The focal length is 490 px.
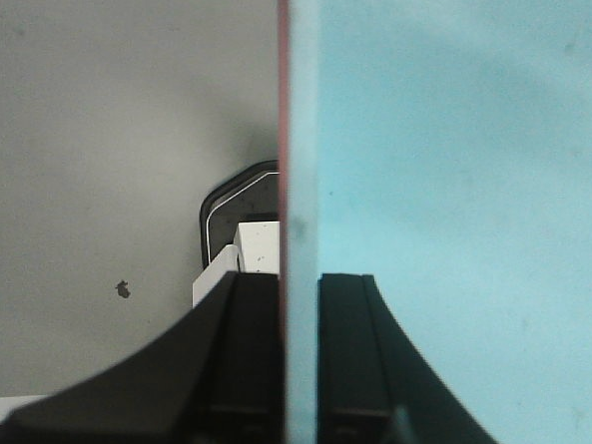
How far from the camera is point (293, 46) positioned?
98mm

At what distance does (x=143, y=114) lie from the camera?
3.234ft

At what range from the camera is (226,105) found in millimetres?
1003

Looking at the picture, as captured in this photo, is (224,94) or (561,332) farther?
(224,94)

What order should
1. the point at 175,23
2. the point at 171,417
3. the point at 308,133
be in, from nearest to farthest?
the point at 171,417
the point at 308,133
the point at 175,23

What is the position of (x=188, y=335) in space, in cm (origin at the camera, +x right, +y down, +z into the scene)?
(-1.9, 2.0, 8.9)

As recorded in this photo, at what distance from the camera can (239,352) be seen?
89 millimetres

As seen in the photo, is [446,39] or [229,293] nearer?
[229,293]

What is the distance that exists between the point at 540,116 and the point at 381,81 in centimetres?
6.1

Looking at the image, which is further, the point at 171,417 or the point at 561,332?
the point at 561,332

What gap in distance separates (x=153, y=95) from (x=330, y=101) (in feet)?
2.903

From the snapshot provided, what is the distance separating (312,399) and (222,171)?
96.9 cm

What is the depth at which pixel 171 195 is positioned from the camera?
1031mm

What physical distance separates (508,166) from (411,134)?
0.039 meters

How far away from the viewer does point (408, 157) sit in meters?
0.182

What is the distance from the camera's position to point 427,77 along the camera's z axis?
178 millimetres

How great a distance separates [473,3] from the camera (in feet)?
0.573

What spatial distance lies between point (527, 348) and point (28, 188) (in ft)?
3.309

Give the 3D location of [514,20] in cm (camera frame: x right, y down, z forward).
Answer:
(7.8, -7.3, 17.6)

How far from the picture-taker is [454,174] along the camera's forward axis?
18.5 centimetres

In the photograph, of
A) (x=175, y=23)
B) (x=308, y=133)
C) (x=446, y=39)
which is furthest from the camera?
(x=175, y=23)

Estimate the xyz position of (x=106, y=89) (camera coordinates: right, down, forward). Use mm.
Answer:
(-376, -264, 966)
